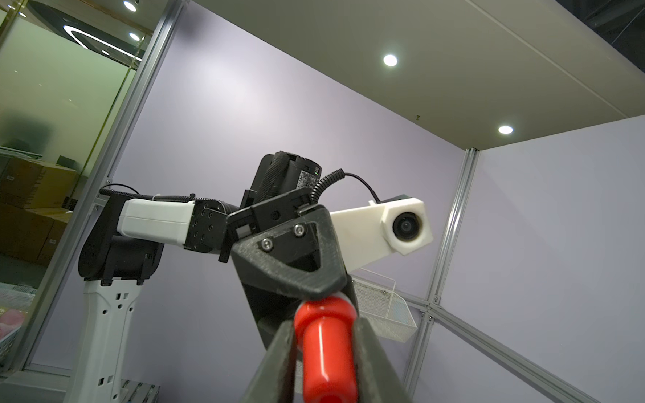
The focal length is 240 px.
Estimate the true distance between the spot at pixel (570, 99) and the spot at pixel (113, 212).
920 mm.

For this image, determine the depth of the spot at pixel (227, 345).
684 mm.

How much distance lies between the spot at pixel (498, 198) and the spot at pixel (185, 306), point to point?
948 mm.

